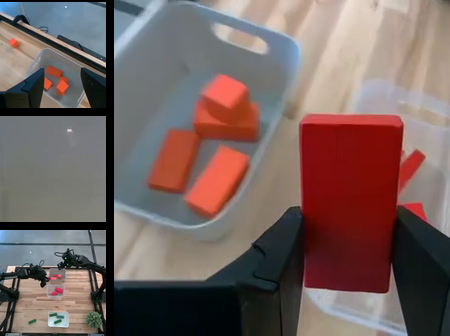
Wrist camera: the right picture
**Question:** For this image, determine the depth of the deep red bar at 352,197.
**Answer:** 9.0 cm

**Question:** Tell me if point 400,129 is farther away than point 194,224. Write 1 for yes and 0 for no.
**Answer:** 0

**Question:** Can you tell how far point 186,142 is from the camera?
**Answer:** 30.7 cm

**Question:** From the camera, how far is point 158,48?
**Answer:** 30.6 cm

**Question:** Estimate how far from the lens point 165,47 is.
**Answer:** 31.5 cm

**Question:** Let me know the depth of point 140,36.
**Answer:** 28.3 cm

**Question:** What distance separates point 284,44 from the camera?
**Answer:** 29.2 cm

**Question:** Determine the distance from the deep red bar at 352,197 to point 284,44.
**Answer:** 23.9 cm

